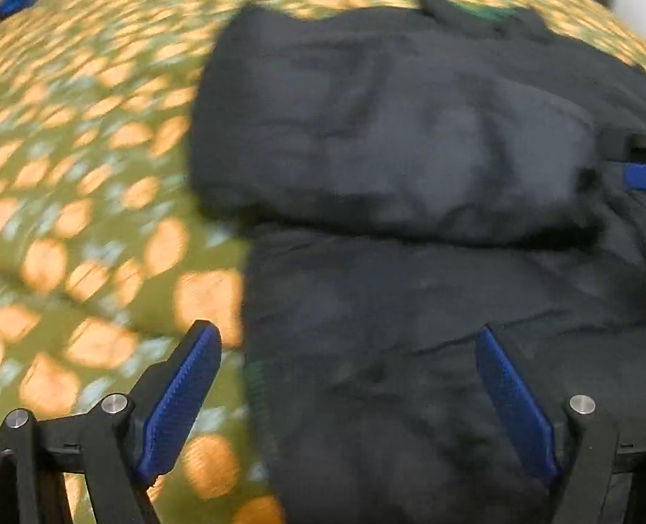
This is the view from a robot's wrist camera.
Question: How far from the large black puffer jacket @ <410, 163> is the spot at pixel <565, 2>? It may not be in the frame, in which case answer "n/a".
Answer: about 90.8 cm

